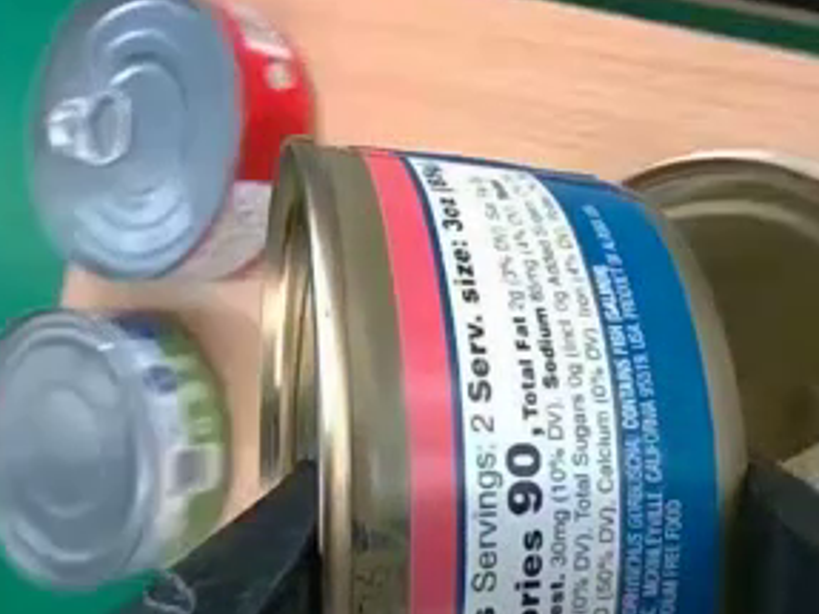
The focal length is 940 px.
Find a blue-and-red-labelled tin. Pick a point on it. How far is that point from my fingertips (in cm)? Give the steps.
Where the fingertips would meet: pixel (550, 507), depth ≈ 10.9 cm
Blue-and-red-labelled tin: pixel (497, 384), depth ≈ 9.2 cm
Forward = object depth - fingertip depth = 9.2 - 10.9 = -1.7 cm
Right of the fingertips ≈ -0.7 cm
Down from the fingertips ≈ -1.5 cm
Straight-line distance = √(forward² + right² + down²) = √((-1.7)² + (-0.7)² + (-1.5)²) = 2.4 cm
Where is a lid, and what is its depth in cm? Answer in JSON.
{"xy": [135, 104], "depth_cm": 25.7}
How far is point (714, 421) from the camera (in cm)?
9.7
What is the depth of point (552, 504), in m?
0.091
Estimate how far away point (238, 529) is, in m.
0.084
